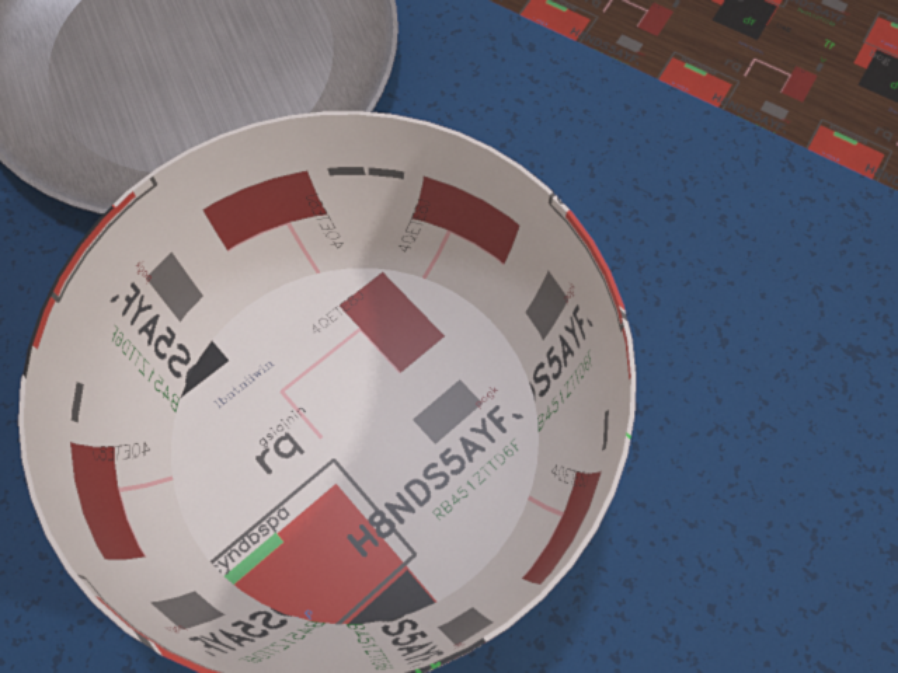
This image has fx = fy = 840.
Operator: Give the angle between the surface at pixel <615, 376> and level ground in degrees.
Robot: 86
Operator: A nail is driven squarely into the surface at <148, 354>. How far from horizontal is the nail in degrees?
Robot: 25
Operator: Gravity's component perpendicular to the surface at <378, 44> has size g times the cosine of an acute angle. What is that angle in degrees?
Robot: 27
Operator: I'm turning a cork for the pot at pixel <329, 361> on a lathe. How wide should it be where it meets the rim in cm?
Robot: 16.1
